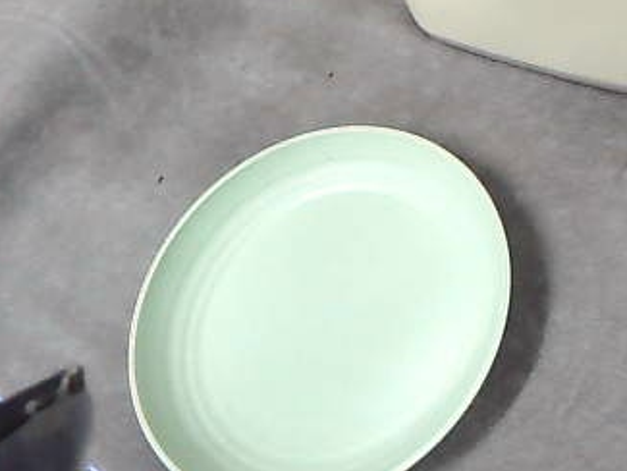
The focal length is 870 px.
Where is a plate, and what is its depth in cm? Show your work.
Pixel: (321, 307)
Edge pixels: (170, 469), (469, 170)
Size in pixels = √((469 − 170)² + (469 − 170)²) = 423 px
Actual size ≈ 19.7 cm
Depth = focal length × actual size / size in pixels = 870 × 19.7 / 423 = 40.5 cm
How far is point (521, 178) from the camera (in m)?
0.437
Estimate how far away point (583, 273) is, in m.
0.401
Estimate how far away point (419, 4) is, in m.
0.460
